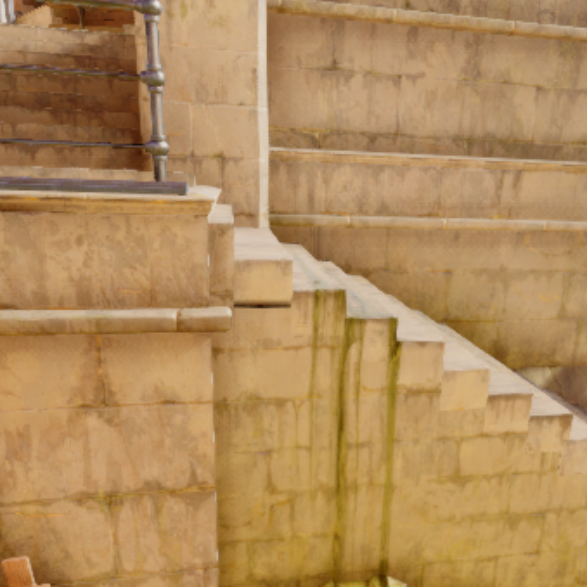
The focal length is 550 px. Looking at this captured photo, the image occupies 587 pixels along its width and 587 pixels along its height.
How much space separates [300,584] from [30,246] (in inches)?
115

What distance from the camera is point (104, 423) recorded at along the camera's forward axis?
139 inches

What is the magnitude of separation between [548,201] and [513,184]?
1.64 ft

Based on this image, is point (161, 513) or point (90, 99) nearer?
point (161, 513)

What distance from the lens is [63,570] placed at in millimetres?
3691

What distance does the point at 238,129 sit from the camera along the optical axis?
5.42m

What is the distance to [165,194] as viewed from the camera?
329 cm

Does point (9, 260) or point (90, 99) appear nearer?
point (9, 260)

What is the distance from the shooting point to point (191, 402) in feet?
11.7

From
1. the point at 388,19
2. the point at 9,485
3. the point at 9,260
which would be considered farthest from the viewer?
the point at 388,19

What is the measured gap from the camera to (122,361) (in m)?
3.46

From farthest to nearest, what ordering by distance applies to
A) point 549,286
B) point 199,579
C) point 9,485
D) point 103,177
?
point 549,286
point 103,177
point 199,579
point 9,485

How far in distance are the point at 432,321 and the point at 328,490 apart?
2.65 meters

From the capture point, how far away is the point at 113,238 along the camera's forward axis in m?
3.31

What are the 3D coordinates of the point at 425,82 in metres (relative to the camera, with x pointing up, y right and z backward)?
(2.31, 1.47, -6.14)

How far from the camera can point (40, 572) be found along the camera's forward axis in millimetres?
3677

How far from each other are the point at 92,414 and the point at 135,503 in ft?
2.19

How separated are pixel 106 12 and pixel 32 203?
30.9 ft

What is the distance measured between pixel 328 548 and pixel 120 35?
6683mm

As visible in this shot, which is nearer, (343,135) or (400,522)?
(400,522)

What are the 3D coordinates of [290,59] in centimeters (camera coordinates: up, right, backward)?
(241, 0, -596)

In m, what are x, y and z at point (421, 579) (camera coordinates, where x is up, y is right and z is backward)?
(-2.22, 1.00, -4.09)

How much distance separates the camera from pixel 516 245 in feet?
21.0
